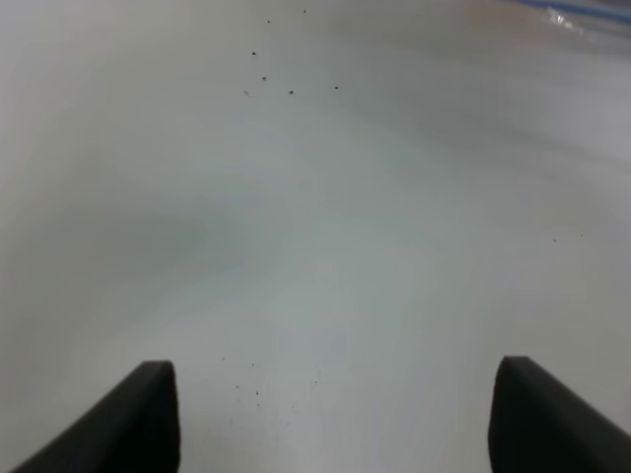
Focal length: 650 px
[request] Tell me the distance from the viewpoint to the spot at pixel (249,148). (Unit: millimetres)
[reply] About 456 mm.
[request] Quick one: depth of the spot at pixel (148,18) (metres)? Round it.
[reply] About 0.51 m.
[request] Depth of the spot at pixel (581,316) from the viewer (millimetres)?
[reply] The spot at pixel (581,316) sits about 395 mm away.
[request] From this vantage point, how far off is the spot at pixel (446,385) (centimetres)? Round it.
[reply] Approximately 37 cm.
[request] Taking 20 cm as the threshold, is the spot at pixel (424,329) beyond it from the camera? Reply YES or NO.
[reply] YES.
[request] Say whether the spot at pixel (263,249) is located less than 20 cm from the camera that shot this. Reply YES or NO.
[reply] NO.
